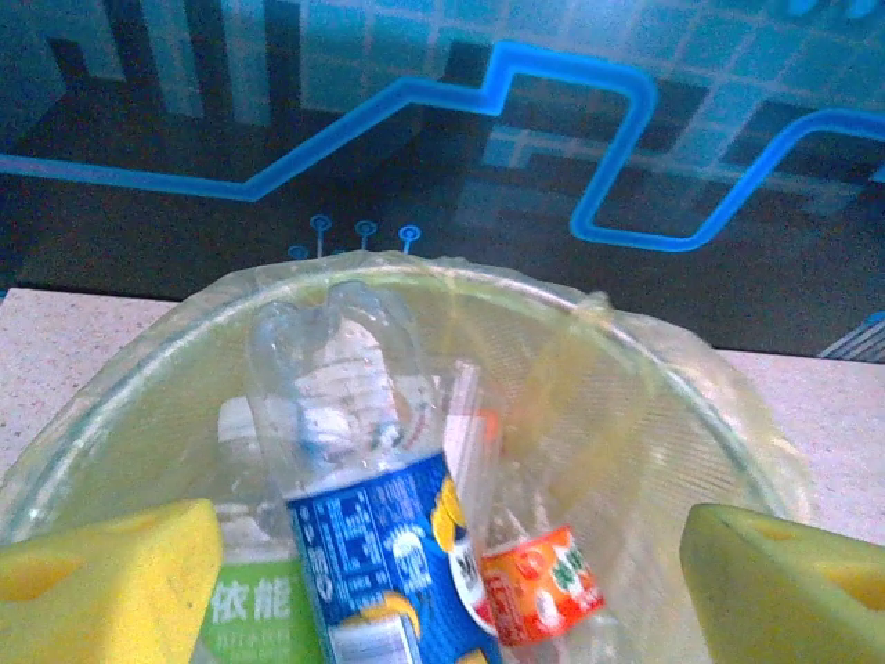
A robot ignoring depth compares the image sizes of the orange-labelled bottle at pixel column 542, row 588 and the blue-labelled bottle at pixel column 374, row 533. Would it overestimate or underestimate the true size of the blue-labelled bottle at pixel column 374, row 533 relative to the orange-labelled bottle at pixel column 542, row 588? Answer: Overestimate
Suppose the camera faces due south. Is the green-labelled bottle at pixel column 256, row 606 on the east or west side of the orange-labelled bottle at pixel column 542, row 588? Answer: East
With a horizontal ruler's zero at the left edge of the photo, which has the larger reading, the orange-labelled bottle at pixel column 542, row 588 or the green-labelled bottle at pixel column 256, row 606? Answer: The orange-labelled bottle
Would the blue-labelled bottle at pixel column 374, row 533 need a longer hook than the orange-labelled bottle at pixel column 542, row 588 to pull it in to the camera? Answer: No
